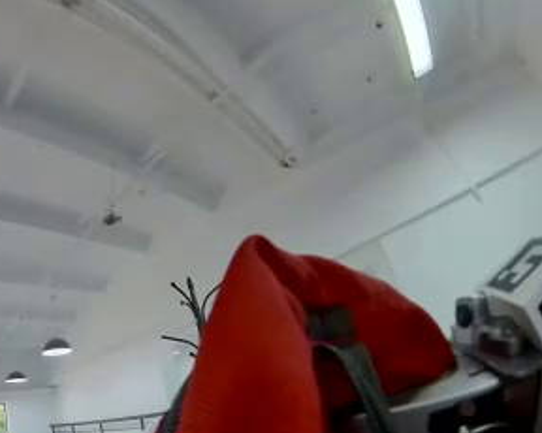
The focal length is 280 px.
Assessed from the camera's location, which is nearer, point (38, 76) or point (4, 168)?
point (38, 76)

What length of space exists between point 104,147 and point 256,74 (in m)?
1.63

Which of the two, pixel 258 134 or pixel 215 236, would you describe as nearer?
pixel 258 134

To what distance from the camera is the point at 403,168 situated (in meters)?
3.31

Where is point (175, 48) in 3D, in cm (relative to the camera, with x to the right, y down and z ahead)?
(-59.5, -127.5, 200.1)

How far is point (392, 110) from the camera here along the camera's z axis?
11.623ft

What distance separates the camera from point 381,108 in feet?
11.82

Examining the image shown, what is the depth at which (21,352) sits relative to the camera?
4.32 meters

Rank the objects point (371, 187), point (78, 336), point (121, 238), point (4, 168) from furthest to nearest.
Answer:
point (78, 336) → point (121, 238) → point (371, 187) → point (4, 168)

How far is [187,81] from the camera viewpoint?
2333 millimetres

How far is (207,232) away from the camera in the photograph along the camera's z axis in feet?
13.50

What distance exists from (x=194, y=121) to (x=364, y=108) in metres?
1.96

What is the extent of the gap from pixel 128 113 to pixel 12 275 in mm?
3343

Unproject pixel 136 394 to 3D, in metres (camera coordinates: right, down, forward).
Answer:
(-2.199, 3.110, 3.936)

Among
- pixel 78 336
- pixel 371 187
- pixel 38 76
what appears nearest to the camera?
pixel 38 76

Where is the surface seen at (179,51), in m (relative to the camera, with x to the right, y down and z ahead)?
(-0.579, -1.258, 2.036)

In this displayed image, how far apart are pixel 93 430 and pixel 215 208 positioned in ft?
17.35

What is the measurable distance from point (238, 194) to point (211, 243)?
77.6cm

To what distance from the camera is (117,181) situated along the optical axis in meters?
3.16

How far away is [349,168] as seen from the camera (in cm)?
356.1

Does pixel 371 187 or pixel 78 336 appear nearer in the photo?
pixel 371 187

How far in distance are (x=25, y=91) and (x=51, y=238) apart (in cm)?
233.0

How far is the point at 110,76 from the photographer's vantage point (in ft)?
7.06
